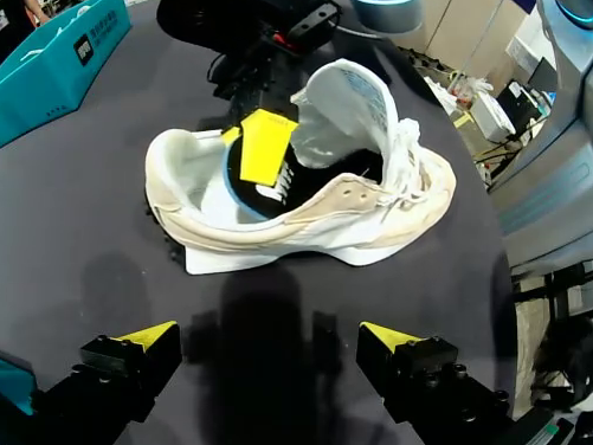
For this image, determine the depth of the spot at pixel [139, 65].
~319 mm.
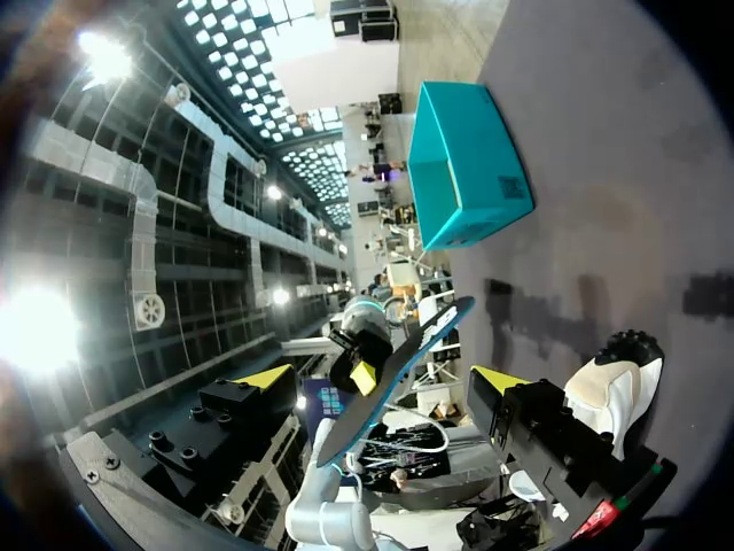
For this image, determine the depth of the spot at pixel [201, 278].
~4286 mm.
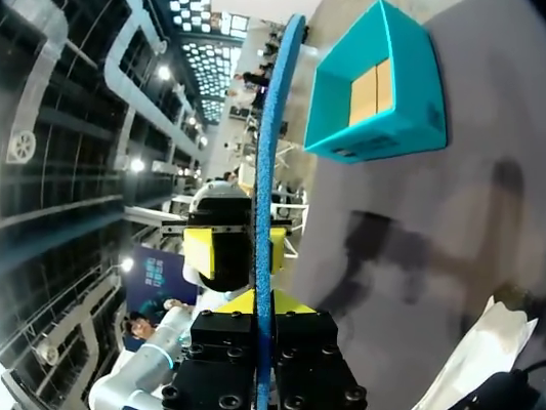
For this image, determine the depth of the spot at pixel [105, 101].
~4014 mm.
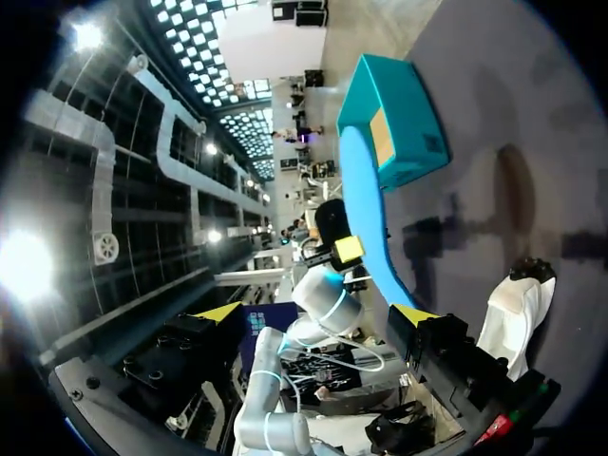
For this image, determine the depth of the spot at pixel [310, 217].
~2925 mm.
